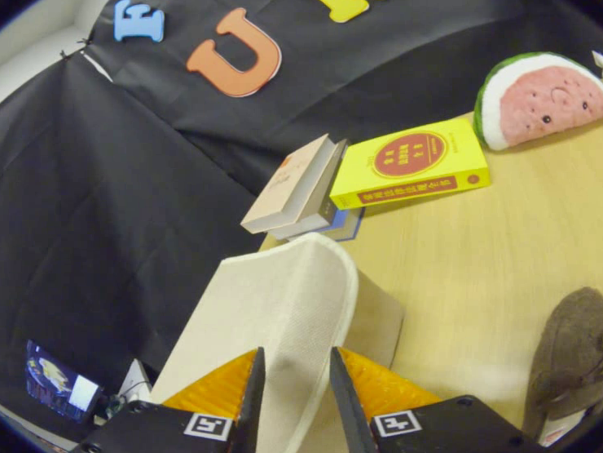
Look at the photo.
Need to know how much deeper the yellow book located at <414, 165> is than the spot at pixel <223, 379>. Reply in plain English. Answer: The yellow book located at <414, 165> sits 27.5 cm further back.
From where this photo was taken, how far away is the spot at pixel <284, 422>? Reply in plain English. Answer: Approximately 11.0 cm.
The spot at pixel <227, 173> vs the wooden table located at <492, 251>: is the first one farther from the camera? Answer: Yes.
